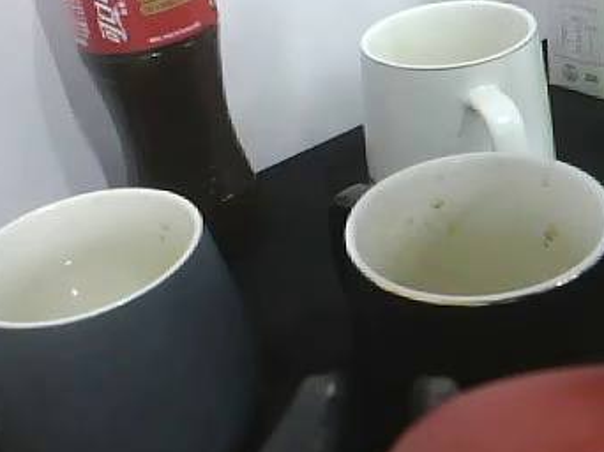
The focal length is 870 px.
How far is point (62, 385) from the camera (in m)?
0.25
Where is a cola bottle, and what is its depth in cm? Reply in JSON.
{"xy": [154, 45], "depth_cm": 34.8}
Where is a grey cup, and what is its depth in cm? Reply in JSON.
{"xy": [112, 345], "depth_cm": 25.0}
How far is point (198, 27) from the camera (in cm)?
35.6
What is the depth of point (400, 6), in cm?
49.9
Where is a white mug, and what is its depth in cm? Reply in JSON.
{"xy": [454, 78], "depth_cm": 35.7}
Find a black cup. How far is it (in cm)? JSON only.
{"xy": [481, 272], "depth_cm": 29.8}
